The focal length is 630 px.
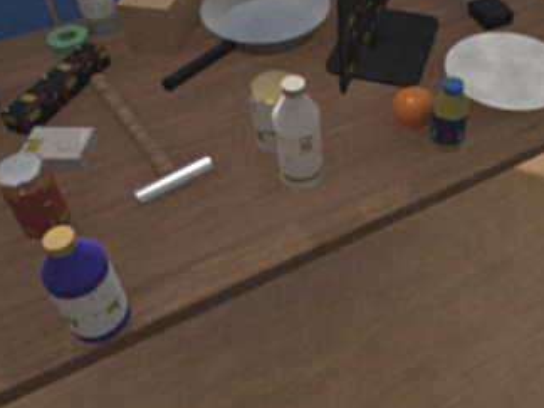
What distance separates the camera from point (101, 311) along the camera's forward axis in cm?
74.4

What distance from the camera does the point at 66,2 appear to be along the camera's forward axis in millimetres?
1345

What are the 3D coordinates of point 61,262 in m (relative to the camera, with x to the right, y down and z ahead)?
(-0.212, 0.057, 0.692)

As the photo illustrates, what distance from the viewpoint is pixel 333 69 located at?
3.460 ft

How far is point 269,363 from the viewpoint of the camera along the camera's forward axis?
1667 mm

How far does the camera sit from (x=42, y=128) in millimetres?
1000

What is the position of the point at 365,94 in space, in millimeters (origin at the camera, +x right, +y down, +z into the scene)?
(154, -181, 1019)

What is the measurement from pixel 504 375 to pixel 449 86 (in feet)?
3.255

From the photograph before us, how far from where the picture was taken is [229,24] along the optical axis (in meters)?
1.181

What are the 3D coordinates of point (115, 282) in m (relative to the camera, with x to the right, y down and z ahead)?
(-0.172, 0.085, 0.751)

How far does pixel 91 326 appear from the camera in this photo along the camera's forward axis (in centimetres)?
75.6

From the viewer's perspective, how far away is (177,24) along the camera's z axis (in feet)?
3.624

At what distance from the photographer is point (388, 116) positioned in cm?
98.0
